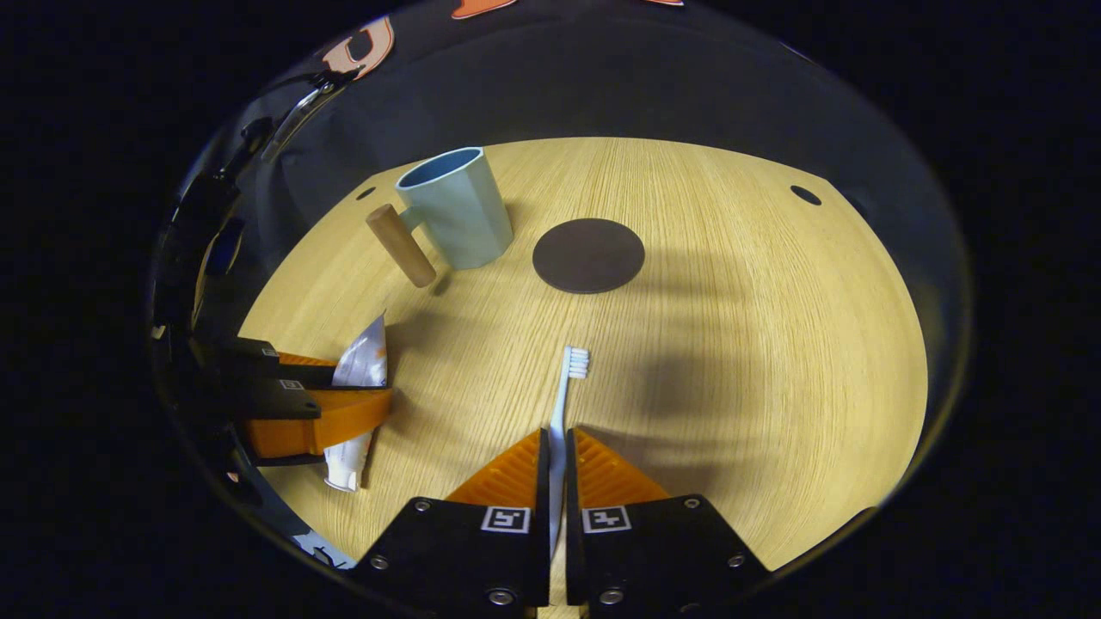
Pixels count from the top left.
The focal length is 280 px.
Q: If this photo were printed on thin paper and viewed from the printed side, on which side would the toothpaste tube be: left or right?
A: left
Q: If the photo were mistakenly rotated 180 degrees and then flipped top-to-bottom, which side of centre would the toothpaste tube be on, right or left?
A: right
Q: If y coordinates were measured upward from the bottom edge of the photo, which of the toothpaste tube or the cup would have the larger y?
A: the cup
